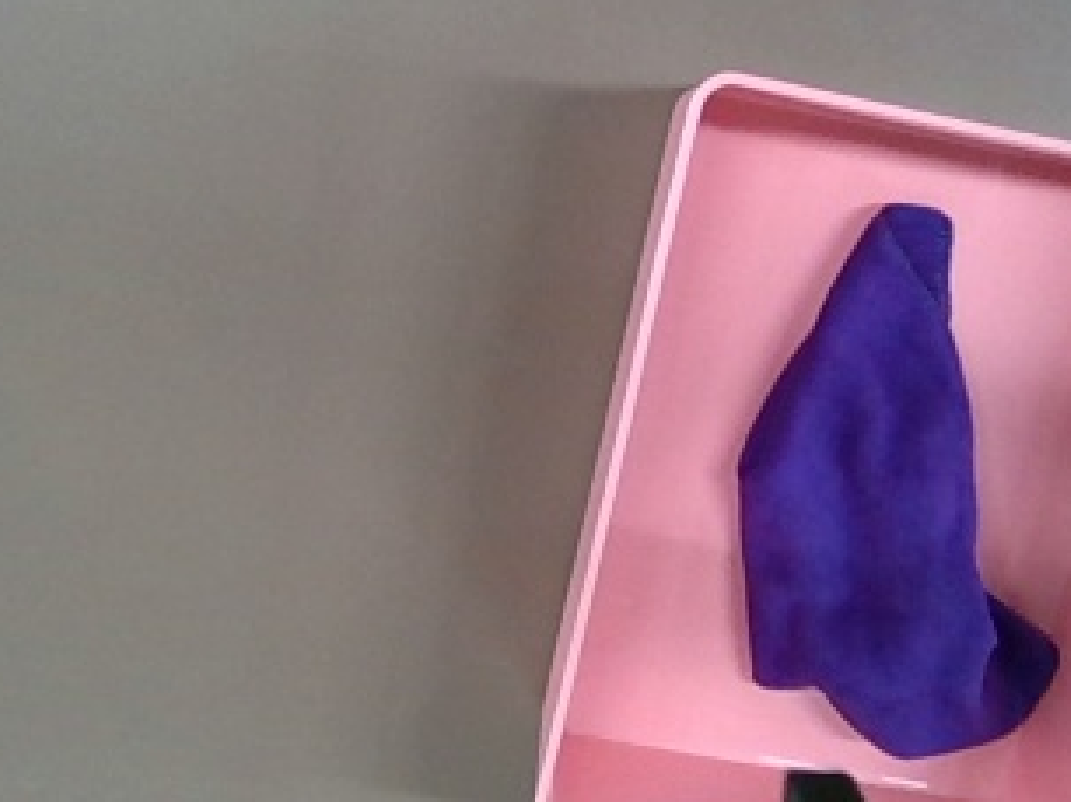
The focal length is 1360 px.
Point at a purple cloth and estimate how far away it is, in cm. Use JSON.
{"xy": [873, 607], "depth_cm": 58.3}
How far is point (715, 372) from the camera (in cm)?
59.3
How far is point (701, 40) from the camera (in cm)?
56.4
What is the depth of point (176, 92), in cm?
56.8
